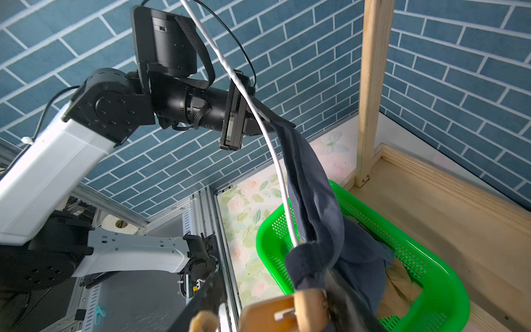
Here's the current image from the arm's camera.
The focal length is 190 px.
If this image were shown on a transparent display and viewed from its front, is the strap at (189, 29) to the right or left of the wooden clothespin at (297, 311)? left
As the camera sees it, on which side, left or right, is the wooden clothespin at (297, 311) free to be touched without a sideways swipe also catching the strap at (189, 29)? right
